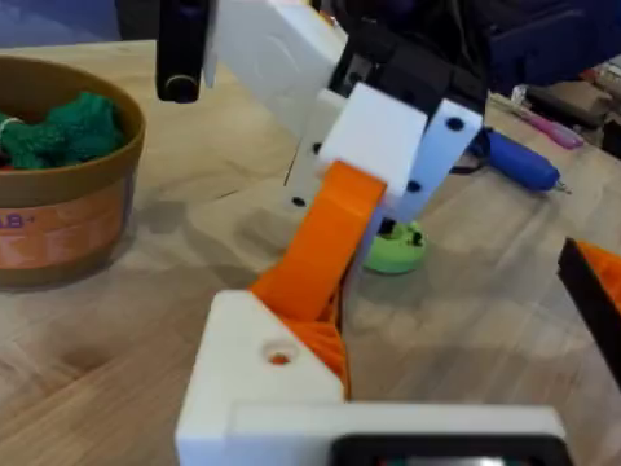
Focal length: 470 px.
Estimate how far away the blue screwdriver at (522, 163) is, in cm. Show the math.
Real span ~ 4.6 cm
Endpoints: (512, 179), (531, 150)
Apparent span = sqrt((531 - 512)**2 + (179 - 150)**2) = 35 px
Depth = focal length * real span / apparent span = 470 * 4.6 / 35 = 61.8 cm
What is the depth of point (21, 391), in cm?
25.2
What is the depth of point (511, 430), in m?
0.115
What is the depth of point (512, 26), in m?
0.280
